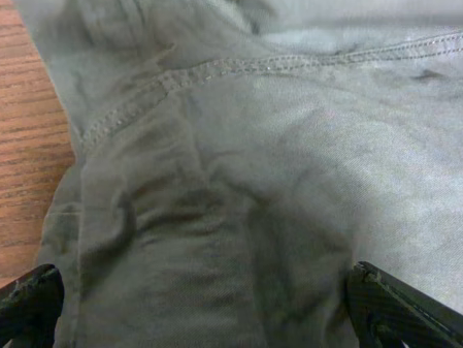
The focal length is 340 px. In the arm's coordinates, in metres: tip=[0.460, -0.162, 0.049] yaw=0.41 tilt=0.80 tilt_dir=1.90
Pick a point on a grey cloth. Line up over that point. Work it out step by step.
Grey cloth: at (300, 112)
Where the gripper would land: (200, 281)
Error right in the picture ≈ 0.037 m
Error up in the picture ≈ 0.062 m
Picture right, in the arm's axes = (cos(yaw), sin(yaw)) = (cos(0.41), sin(0.41)) = (0.917, 0.399)
Picture up, in the arm's axes = (-sin(yaw), cos(yaw)) = (-0.399, 0.917)
Move = error right × picture right + error up × picture up = 0.037 × (0.917, 0.399) + 0.062 × (-0.399, 0.917) = (0.009, 0.072) m
Target = tip + move = (0.460, -0.162) + (0.009, 0.072) = (0.469, -0.090) m
Distance to move = √(0.009² + 0.072²) = 0.073 m
Lined up before moving (within 0.02 m)? 0.073 ≥ 0.02, so no
